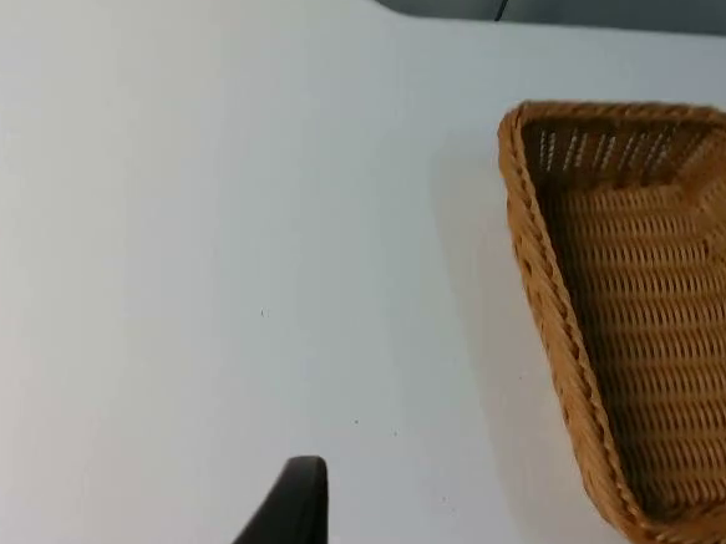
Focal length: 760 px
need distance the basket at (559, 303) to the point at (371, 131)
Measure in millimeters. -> 198 millimeters
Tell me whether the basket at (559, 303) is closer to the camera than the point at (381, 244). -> yes
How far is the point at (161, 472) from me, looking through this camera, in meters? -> 0.392 meters
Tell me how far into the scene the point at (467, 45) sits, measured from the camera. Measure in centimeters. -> 61.4 centimeters
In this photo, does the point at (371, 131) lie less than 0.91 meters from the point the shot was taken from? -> yes
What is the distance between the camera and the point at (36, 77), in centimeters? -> 51.5 centimeters
